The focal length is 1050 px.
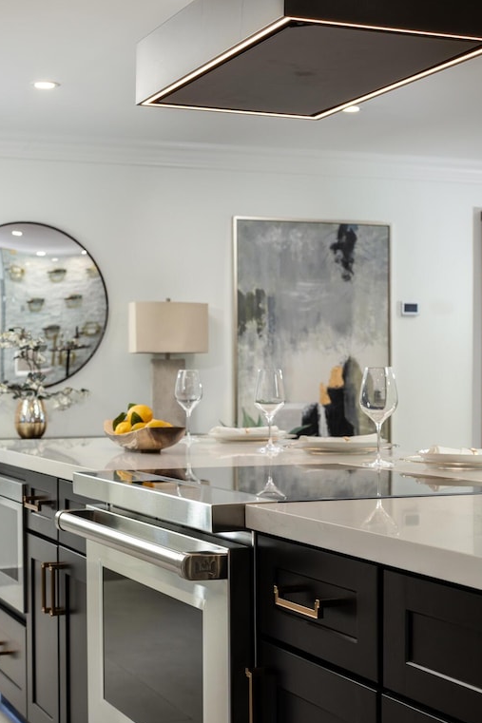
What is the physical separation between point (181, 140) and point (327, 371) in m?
1.74

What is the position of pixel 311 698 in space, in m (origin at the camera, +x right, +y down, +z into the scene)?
(0.11, 0.52, 1.61)

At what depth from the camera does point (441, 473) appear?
2.27 m

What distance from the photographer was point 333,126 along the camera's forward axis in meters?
6.08

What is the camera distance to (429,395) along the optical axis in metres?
7.18

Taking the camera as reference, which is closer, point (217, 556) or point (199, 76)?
point (217, 556)

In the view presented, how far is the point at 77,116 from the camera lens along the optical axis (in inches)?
227

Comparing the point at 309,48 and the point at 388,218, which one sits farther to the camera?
the point at 388,218

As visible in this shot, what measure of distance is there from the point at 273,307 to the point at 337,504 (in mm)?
4996

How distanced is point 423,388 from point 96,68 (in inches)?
133

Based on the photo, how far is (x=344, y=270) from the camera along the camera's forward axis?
22.6 feet

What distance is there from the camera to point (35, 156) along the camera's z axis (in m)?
6.28

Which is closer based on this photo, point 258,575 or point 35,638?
point 258,575

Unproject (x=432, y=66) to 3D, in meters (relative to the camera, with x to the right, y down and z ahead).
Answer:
(0.47, -0.73, 2.61)

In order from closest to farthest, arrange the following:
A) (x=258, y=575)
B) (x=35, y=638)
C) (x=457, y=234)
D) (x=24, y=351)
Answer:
1. (x=258, y=575)
2. (x=35, y=638)
3. (x=24, y=351)
4. (x=457, y=234)

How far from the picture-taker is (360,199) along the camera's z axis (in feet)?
23.0

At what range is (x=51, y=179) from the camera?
6328 mm

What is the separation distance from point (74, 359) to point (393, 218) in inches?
93.8

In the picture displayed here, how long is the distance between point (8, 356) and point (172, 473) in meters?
3.92

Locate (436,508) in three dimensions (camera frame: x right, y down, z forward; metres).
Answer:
(0.32, 0.24, 1.70)

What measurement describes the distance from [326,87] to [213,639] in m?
1.57

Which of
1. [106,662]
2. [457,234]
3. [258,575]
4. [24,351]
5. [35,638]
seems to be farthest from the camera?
[457,234]

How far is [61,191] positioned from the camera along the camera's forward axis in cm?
635
